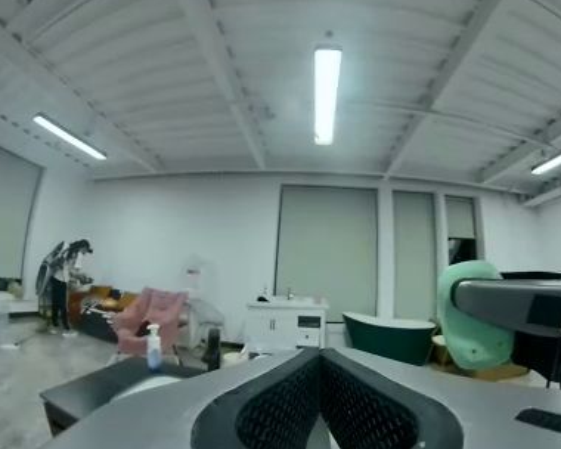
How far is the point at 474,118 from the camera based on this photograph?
1.805 m

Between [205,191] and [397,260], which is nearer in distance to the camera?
[397,260]

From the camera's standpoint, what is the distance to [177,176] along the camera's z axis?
3.710 m

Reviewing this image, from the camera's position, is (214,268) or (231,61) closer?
(231,61)

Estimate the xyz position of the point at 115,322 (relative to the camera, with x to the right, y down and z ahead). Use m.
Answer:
(-1.724, 0.970, 1.961)

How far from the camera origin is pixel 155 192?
3.684 meters

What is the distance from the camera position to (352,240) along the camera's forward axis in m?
3.262

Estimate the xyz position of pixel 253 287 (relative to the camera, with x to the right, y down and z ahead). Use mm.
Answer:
(-403, 898, 3147)

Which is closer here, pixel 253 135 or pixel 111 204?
pixel 253 135

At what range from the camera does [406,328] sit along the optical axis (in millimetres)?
2164

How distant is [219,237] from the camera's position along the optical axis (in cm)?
338.0

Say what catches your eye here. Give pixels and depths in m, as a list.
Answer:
- soap (154,349): 0.728 m

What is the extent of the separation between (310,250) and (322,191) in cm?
96.4

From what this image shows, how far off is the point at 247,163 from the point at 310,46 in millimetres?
2062

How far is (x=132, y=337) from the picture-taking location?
6.296 feet

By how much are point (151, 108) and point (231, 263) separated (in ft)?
7.446

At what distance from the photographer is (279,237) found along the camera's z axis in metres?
3.387

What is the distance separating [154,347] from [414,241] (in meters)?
3.480
